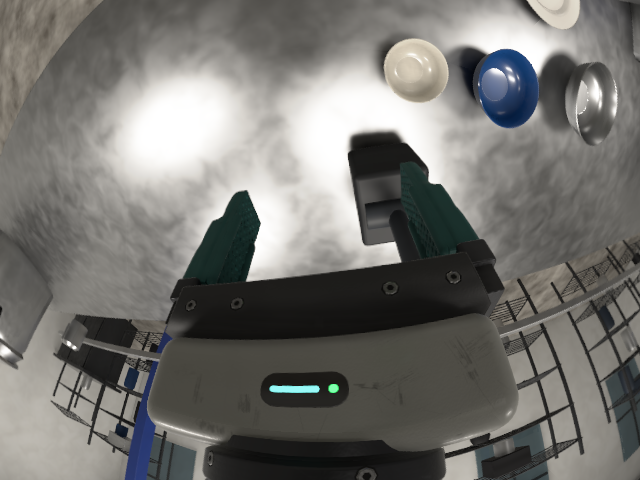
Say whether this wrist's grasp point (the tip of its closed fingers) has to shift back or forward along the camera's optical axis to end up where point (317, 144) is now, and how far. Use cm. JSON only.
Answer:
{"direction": "forward", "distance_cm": 20.8}

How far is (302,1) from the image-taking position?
214 millimetres

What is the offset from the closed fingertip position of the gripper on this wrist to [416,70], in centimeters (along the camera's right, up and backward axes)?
(13.2, 20.8, -11.7)

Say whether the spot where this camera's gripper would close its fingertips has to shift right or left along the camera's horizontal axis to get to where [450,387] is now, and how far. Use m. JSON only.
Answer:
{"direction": "right", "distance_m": 0.023}

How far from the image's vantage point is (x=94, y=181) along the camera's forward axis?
1.250 ft

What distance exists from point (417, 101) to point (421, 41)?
0.08 m

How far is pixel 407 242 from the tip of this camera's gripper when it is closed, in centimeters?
14.0

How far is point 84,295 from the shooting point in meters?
0.73

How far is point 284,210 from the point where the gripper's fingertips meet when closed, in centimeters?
29.9

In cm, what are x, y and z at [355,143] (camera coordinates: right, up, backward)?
(5.5, 14.9, -35.6)

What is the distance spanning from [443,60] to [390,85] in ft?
0.28

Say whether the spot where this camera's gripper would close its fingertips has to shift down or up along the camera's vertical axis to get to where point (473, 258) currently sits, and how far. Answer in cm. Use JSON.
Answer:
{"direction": "down", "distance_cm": 3.5}

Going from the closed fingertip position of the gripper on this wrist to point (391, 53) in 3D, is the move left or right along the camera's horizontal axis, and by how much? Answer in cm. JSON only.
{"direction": "right", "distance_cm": 9.0}

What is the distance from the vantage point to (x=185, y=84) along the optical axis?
0.931 ft

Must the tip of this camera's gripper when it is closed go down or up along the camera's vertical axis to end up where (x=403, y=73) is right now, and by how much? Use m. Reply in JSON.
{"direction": "up", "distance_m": 0.203}

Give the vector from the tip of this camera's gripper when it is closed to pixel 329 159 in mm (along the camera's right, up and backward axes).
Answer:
(12, 99, -224)

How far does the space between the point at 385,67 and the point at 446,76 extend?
0.09m

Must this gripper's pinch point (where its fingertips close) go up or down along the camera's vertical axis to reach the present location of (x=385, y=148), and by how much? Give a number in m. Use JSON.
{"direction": "up", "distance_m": 0.107}

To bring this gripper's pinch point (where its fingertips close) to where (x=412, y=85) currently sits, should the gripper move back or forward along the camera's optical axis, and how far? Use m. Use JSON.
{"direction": "forward", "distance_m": 0.132}

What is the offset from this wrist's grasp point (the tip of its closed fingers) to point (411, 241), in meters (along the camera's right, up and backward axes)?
(0.095, -0.030, -0.102)
